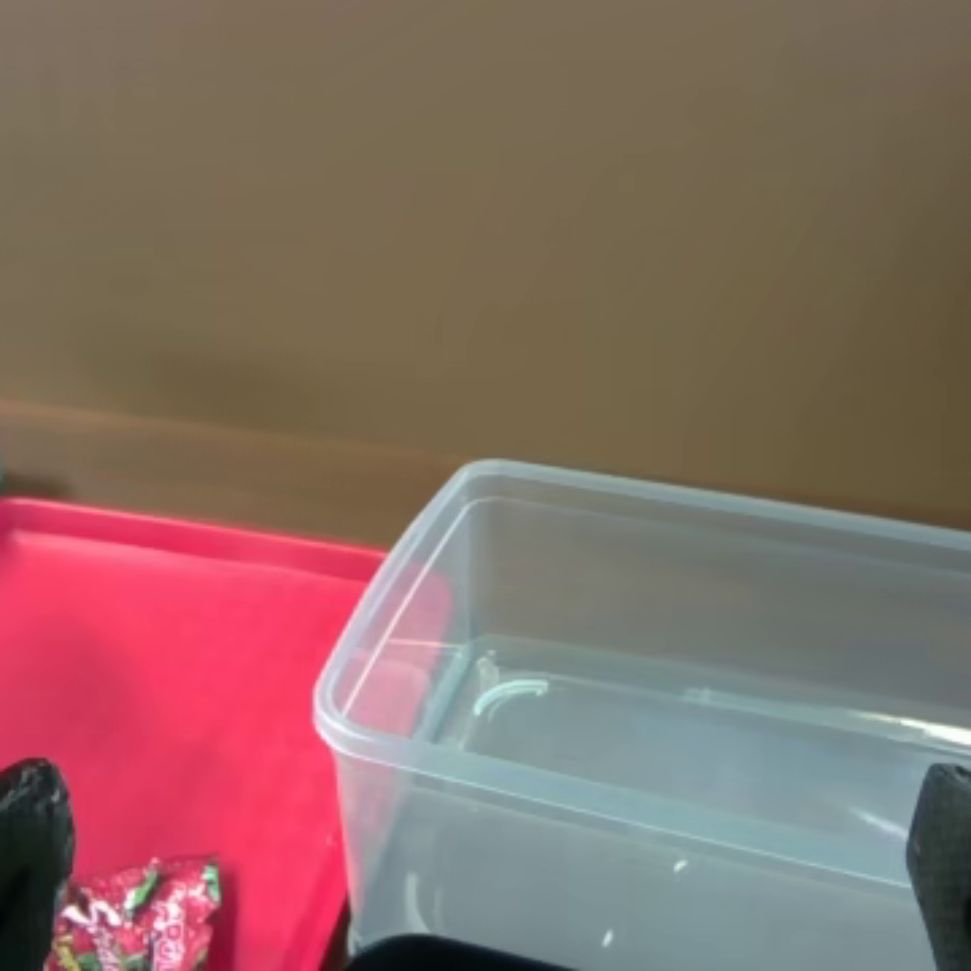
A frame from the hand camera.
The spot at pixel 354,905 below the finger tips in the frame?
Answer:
yes
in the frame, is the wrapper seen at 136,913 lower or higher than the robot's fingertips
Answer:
lower
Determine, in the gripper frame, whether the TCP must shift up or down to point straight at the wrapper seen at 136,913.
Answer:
down
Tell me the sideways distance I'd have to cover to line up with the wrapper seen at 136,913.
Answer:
4.5 in to the left
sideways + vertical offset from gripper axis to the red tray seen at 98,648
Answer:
7.2 in to the left / 6.5 in down
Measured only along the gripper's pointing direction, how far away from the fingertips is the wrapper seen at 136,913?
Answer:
~4.8 in
